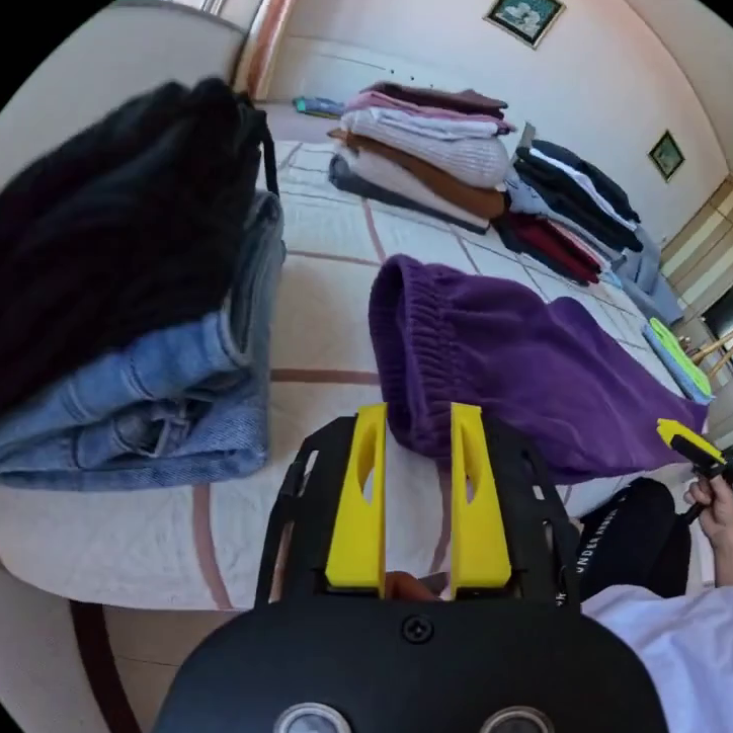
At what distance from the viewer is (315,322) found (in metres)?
0.32

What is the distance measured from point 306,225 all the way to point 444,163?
0.33 meters

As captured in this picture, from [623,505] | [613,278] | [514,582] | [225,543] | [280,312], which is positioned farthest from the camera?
[613,278]

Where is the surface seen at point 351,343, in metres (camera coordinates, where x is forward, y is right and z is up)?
(0.311, -0.016, 0.025)

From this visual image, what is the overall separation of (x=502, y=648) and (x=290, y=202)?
24.38 inches

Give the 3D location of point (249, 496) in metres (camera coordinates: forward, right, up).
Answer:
(0.190, -0.091, -0.093)

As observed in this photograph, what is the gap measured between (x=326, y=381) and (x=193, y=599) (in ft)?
0.71

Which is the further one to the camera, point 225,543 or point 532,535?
point 225,543

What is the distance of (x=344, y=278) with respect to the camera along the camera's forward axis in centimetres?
38.7

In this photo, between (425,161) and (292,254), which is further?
(425,161)

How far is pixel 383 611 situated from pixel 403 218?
672 mm

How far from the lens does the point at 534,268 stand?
69.9 centimetres

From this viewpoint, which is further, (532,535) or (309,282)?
(309,282)

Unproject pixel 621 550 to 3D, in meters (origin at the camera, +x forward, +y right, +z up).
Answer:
(0.288, 0.437, -0.304)

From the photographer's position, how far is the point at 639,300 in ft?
7.40

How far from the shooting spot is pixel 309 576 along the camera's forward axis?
5.6 cm

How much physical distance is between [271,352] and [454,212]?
23.50 inches

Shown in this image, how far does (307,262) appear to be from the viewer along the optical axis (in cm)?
39.1

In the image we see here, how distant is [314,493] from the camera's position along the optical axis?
79mm

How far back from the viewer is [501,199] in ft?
2.04

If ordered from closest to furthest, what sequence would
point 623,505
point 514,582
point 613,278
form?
point 514,582
point 623,505
point 613,278

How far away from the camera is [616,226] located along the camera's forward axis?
576 millimetres

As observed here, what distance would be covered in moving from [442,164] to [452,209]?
125 mm
